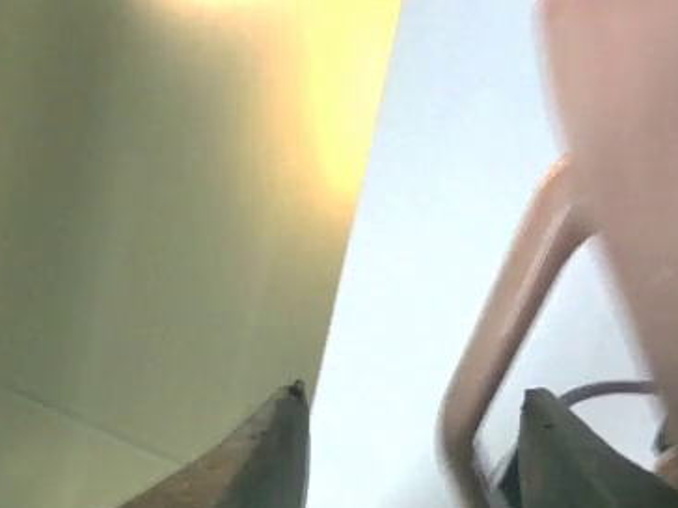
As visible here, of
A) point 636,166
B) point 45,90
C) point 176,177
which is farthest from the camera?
point 45,90

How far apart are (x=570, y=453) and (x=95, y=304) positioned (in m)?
1.262

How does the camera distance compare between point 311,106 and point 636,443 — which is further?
point 311,106

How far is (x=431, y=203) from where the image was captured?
83.6 centimetres

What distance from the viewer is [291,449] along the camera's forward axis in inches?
5.63

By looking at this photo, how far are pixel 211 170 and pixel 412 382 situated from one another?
0.497m

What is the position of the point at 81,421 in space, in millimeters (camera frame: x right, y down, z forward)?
(-413, 273, 1329)

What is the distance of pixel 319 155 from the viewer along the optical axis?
1108 millimetres

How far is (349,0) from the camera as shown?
1.079 metres

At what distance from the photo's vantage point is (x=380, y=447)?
0.871 meters

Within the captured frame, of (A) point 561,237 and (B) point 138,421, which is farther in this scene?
(B) point 138,421

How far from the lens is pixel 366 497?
88.2 centimetres

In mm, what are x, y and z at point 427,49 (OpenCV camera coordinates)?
(93, -209, 836)

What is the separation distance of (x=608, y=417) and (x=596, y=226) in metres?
0.716

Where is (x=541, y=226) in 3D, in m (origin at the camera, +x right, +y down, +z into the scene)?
(0.028, -0.004, 0.108)

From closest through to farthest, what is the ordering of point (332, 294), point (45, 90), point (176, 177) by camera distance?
point (332, 294) → point (176, 177) → point (45, 90)

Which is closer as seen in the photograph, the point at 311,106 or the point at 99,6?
the point at 311,106

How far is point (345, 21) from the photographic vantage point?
1.082 metres

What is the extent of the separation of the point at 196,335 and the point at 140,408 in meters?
0.163

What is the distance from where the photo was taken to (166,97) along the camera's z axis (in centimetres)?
122.1

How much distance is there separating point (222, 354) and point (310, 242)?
221mm

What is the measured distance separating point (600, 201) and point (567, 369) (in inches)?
28.20

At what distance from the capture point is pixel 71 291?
1.322m
